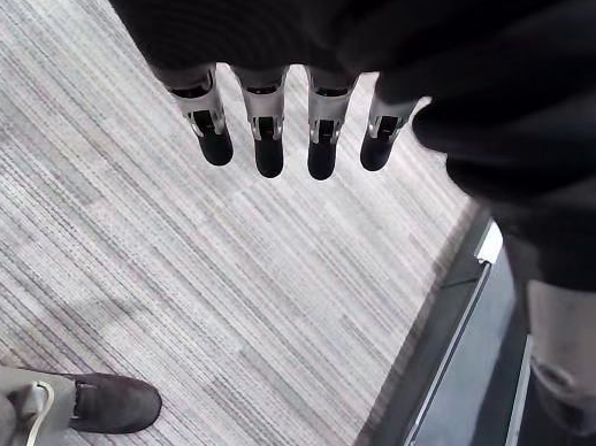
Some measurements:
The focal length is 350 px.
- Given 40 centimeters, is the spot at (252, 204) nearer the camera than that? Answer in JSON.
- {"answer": false}
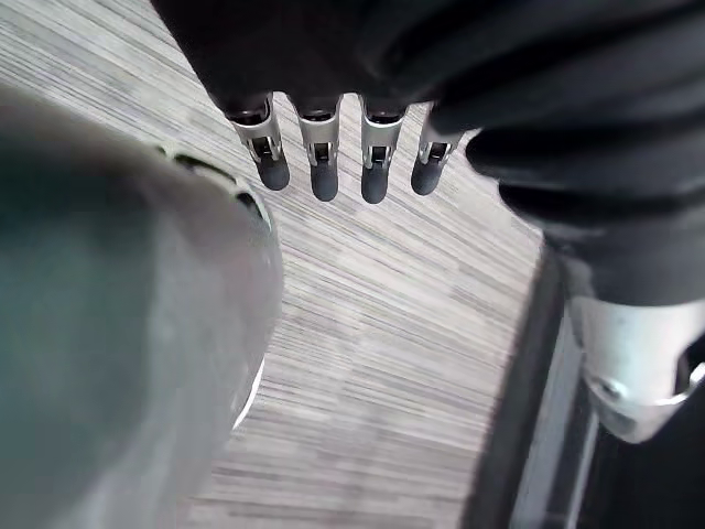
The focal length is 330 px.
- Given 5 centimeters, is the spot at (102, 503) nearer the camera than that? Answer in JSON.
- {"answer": false}
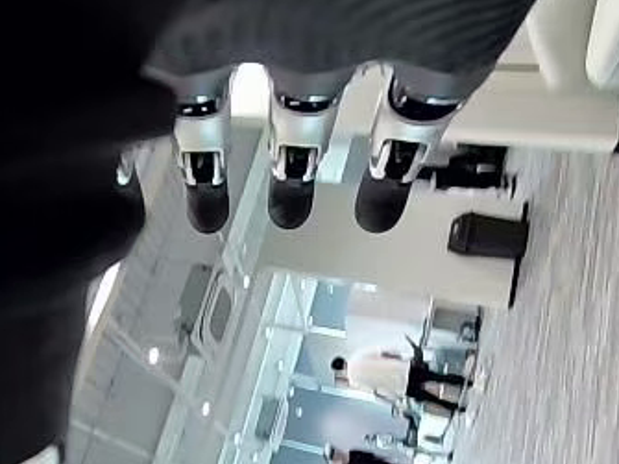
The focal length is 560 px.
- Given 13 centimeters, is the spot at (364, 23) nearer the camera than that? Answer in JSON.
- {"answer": true}
